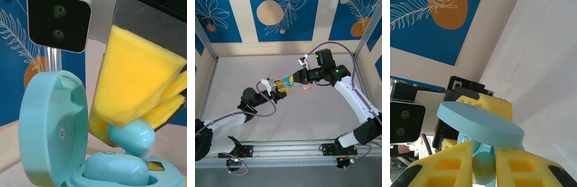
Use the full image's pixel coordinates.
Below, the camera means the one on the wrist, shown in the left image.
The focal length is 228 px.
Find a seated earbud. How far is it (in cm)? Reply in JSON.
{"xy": [114, 170], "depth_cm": 7.4}
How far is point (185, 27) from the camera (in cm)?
10.8
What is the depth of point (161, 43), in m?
0.09
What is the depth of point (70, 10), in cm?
15.0
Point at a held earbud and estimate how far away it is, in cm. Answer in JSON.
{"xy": [134, 137], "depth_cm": 9.2}
